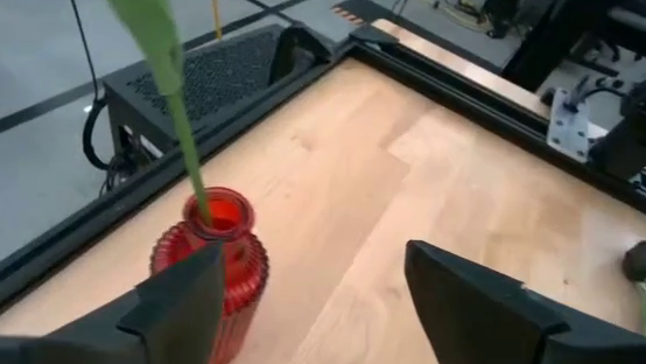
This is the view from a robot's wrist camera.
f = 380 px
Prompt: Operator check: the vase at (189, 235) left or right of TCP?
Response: left

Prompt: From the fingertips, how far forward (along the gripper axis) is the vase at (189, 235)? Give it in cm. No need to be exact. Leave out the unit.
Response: 5

